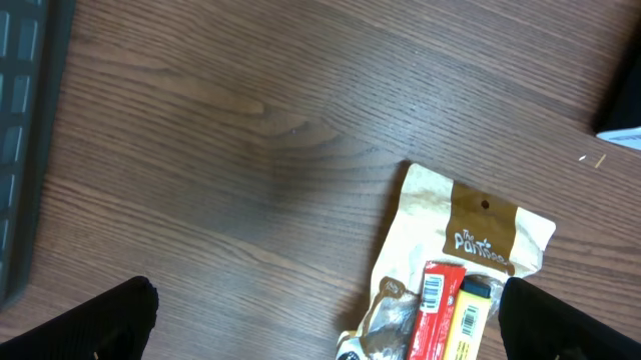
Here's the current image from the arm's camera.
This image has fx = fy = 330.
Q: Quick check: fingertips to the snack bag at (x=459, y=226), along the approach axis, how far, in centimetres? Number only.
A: 14.8
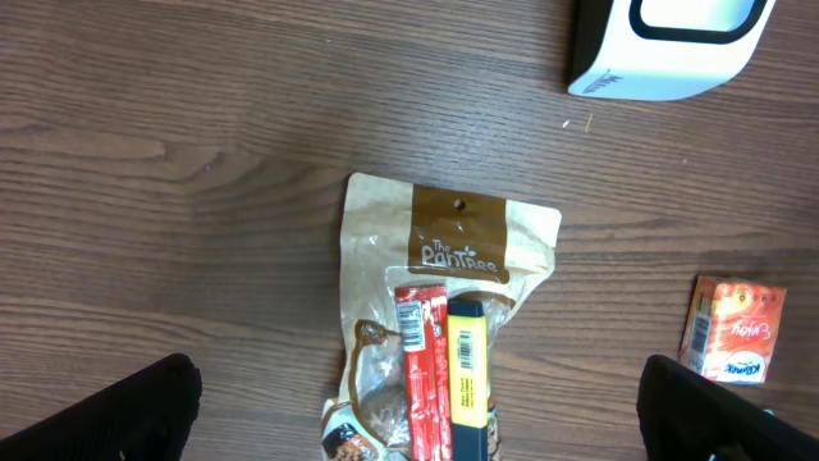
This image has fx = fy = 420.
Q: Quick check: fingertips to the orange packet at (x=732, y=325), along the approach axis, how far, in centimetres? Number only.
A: 16.6
